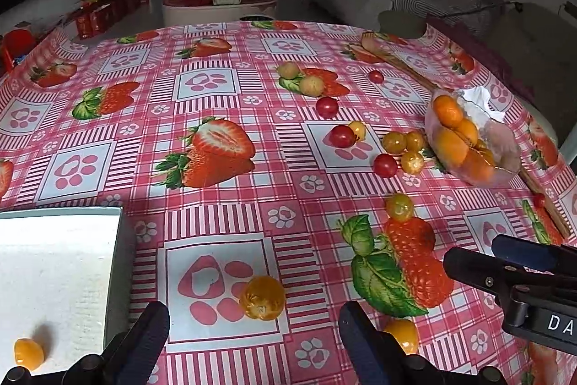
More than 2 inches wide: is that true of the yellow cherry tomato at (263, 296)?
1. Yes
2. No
2.
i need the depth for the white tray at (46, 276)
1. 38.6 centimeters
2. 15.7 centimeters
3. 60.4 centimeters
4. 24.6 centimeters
2.
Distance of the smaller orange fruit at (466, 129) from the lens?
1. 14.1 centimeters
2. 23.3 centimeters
2.
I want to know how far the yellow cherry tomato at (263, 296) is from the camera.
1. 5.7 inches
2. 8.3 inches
1.
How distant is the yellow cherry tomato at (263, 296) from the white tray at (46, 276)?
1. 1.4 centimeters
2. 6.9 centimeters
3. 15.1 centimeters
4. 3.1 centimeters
3.
